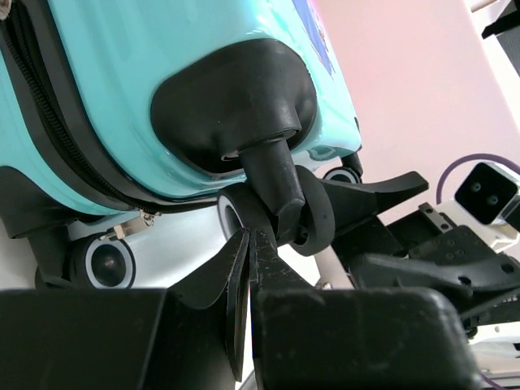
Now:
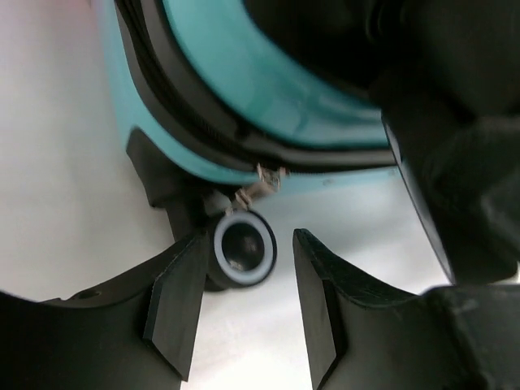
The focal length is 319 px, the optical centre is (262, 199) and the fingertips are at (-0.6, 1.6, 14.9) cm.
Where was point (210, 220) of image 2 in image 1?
[76, 245]
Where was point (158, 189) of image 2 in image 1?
[26, 223]
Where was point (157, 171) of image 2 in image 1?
[25, 204]
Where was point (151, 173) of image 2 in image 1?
[19, 206]
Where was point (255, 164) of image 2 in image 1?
[139, 208]
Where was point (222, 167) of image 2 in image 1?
[97, 204]
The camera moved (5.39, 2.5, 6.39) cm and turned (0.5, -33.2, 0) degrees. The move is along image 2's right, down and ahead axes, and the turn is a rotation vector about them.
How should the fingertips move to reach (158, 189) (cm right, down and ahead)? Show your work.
Same point in image 1: (26, 223)
Lens distortion: small
Without the rotation = (26, 223) rotated by (-0.5, 33.2, 0) degrees = (244, 221)
Disparity in x = 244 - 158 = 86 px
Pixels from centre = 244 - 262 = -18 px
Depth = (focal length × move right - pixels from centre × move ahead) / disparity = (319 × 5.39 - (-18) × 6.39) / 86 = (1719.41 - (-115.02)) / 86 = 1834.43 / 86 = 21.3 cm
Right of the camera = (x - centre x) × depth / focal length = (158 - 262) × 21.3 / 319 = -6.9 cm
Down from the camera = (y - centre y) × depth / focal length = (189 - 199) × 21.3 / 319 = -0.7 cm
From the fingertips = (right, down, depth) - fingertips = (-6.9, -0.7, 21.3) - (-0.6, 1.6, 14.9) = (-6.3, -2.3, 6.4) cm
If I closed now, would that point be between the fingertips? no
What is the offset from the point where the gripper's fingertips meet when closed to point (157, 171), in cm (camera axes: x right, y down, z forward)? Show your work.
Same point in image 1: (25, 204)
Lens distortion: small
Without the rotation = (25, 204) rotated by (-0.5, 33.2, 0) degrees = (243, 206)
Disparity in x = 243 - 157 = 86 px
Pixels from centre = 243 - 262 = -19 px
Depth = (focal length × move right - pixels from centre × move ahead) / disparity = (319 × 5.39 - (-19) × 6.39) / 86 = (1719.41 - (-121.41)) / 86 = 1840.82 / 86 = 21.4 cm
Right of the camera = (x - centre x) × depth / focal length = (157 - 262) × 21.4 / 319 = -7.0 cm
Down from the camera = (y - centre y) × depth / focal length = (171 - 199) × 21.4 / 319 = -1.9 cm
From the fingertips = (right, down, depth) - fingertips = (-7.0, -1.9, 21.4) - (-0.6, 1.6, 14.9) = (-6.4, -3.5, 6.5) cm
If I closed now, would that point be between the fingertips? no
